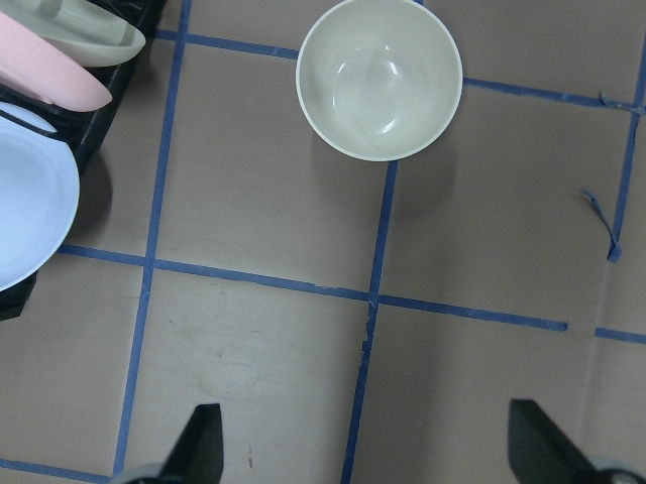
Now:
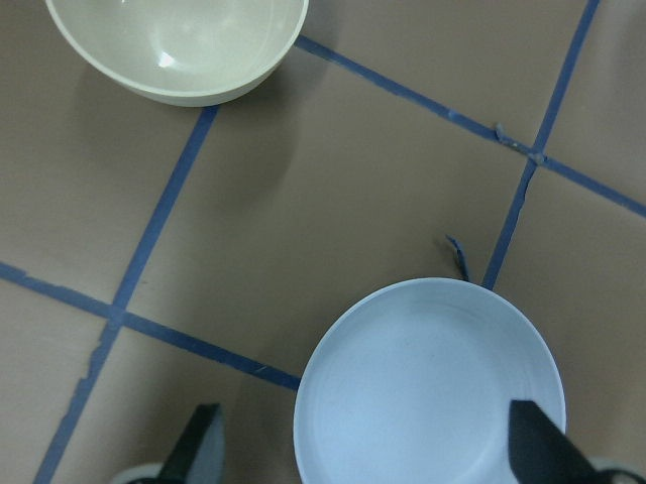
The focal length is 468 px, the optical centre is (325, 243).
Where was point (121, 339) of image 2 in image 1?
[380, 312]
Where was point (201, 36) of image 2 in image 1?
[378, 101]
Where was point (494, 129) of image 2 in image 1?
[600, 98]
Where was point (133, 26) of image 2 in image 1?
[336, 110]
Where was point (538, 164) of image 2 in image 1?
[640, 115]
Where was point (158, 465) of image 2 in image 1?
[424, 383]
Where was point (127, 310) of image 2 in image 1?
[379, 293]
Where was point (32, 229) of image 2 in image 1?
[309, 258]
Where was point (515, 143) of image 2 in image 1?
[619, 104]
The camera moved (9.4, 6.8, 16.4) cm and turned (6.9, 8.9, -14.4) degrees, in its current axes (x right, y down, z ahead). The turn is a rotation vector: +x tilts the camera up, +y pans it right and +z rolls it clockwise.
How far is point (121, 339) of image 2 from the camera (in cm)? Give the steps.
In image 1: (380, 312)
Lens distortion: small
Corrected for the turn = (380, 312) rotated by (-6.9, -8.9, 14.4) degrees = (282, 373)
Parallax in x = 282 − 121 = 161 px
Pixels from centre = 282 − 325 = -43 px
Depth = (focal length × move right − pixels from centre × move ahead) / parallax = (468 × 9.4 − (-43) × 16.4) / 161 = (4399.2 − (-705.2)) / 161 = 5104.4 / 161 = 31.7 cm
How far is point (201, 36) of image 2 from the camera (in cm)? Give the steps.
In image 1: (378, 101)
Lens distortion: small
Corrected for the turn = (378, 101) rotated by (-6.9, -8.9, 14.4) degrees = (331, 169)
Parallax in y = 169 − 36 = 133 px
Pixels from centre = 169 − 243 = -74 px
Depth = (focal length × move down − pixels from centre × move ahead) / parallax = (468 × 6.8 − (-74) × 16.4) / 133 = (3182.4 − (-1213.6)) / 133 = 4396 / 133 = 33.1 cm
